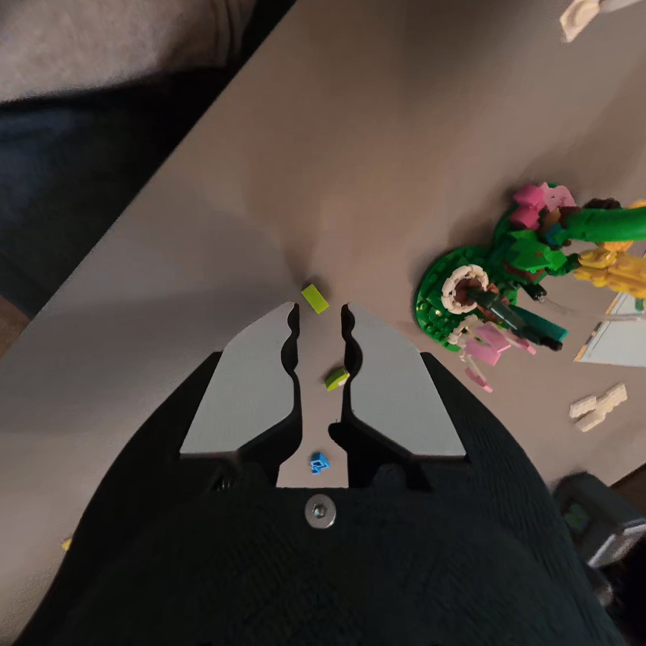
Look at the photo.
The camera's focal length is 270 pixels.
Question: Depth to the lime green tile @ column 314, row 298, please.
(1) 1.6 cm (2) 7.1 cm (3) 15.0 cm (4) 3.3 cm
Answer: (3) 15.0 cm

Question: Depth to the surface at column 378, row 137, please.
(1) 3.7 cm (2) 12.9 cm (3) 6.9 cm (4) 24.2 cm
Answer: (2) 12.9 cm

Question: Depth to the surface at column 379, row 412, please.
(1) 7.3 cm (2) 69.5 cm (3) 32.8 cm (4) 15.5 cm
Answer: (1) 7.3 cm

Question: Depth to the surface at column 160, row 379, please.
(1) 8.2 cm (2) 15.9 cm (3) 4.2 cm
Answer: (2) 15.9 cm

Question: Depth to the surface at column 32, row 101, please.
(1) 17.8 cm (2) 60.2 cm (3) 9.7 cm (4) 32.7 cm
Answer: (1) 17.8 cm

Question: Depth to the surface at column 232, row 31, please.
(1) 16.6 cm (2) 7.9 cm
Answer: (1) 16.6 cm

